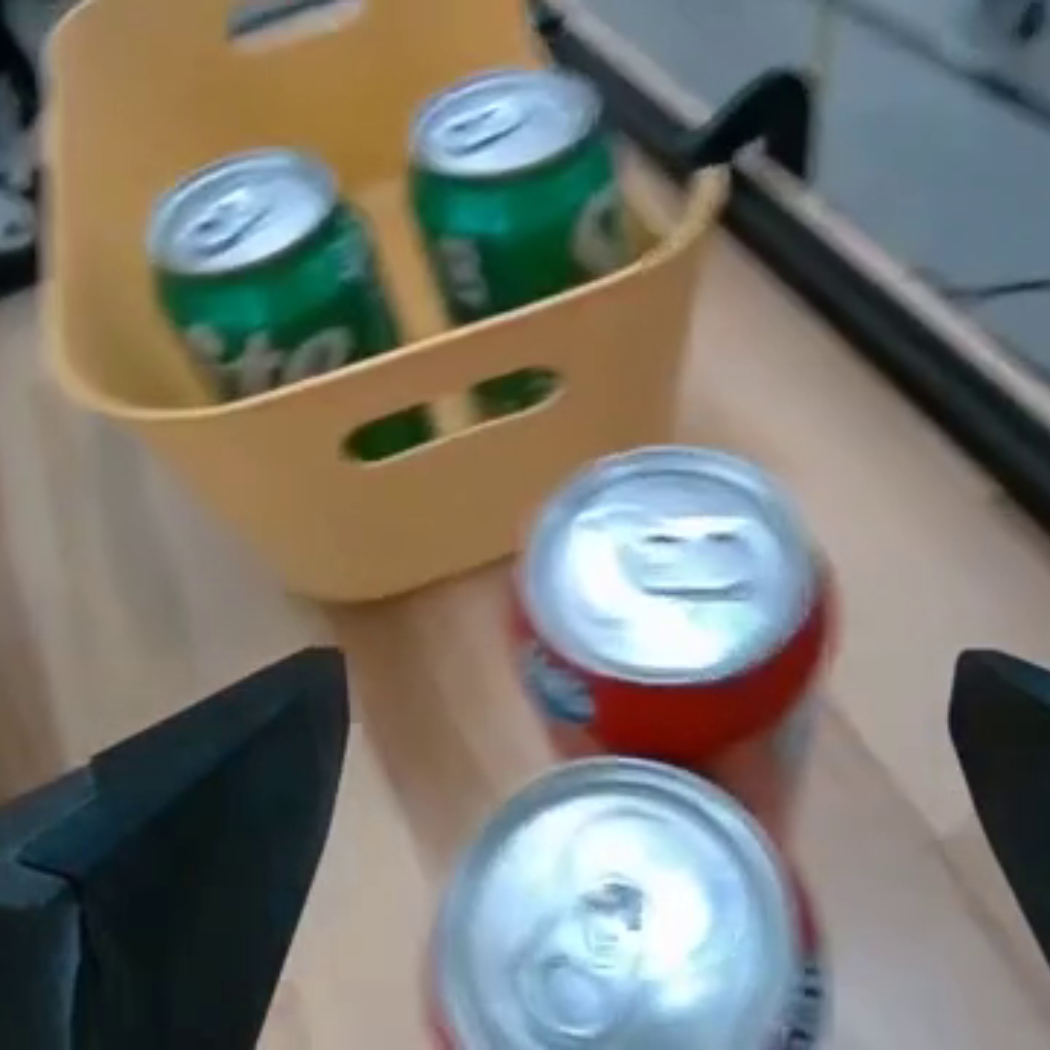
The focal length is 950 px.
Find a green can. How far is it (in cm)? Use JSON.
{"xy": [520, 214], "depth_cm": 24.5}
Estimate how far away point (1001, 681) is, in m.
0.097
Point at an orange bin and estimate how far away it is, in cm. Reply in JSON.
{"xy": [176, 91], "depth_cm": 40.9}
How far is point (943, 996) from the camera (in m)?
0.230
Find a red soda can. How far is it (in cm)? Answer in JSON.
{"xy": [622, 931], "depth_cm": 12.9}
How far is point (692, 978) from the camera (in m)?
0.124
